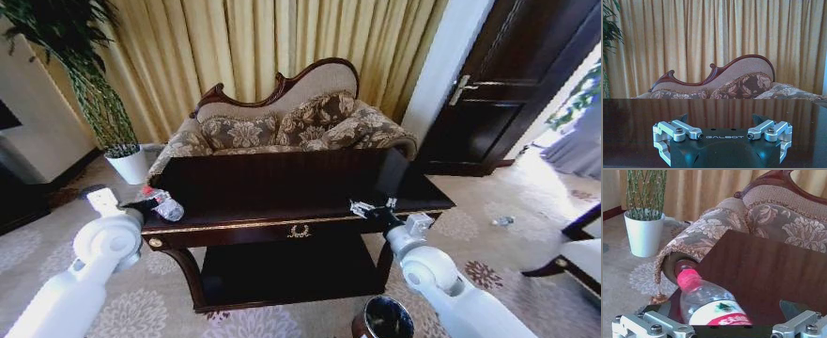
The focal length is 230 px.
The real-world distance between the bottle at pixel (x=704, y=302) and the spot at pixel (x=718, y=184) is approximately 2.21 m.
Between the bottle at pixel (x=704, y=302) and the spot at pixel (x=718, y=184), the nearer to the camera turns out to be the bottle at pixel (x=704, y=302).
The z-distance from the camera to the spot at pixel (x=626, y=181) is 2.59 m.
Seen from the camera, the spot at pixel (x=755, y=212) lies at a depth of 1.47 m.
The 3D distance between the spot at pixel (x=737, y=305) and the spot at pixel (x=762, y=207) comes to 1.27 m.
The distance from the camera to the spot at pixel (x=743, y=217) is 1.50 m.
